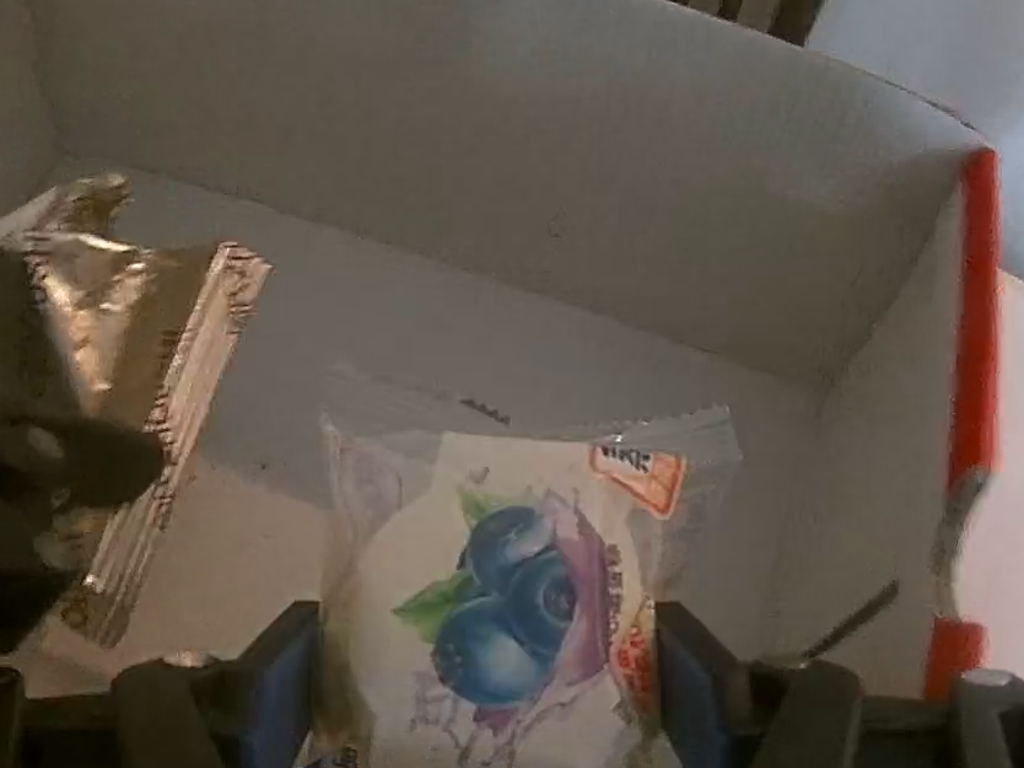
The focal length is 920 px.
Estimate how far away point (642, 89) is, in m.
0.22
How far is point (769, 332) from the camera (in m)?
0.26
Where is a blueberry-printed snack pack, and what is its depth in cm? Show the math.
Position in the image: (495, 574)
Opposite edges: (325, 608), (653, 665)
Size in pixels = sqrt((653 - 325)^2 + (665 - 608)^2) = 333 px
Physical size ≈ 4.3 cm
Distance from the camera = focal length * physical size / size in pixels = 920 * 4.3 / 333 = 11.9 cm
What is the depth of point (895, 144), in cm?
20.4
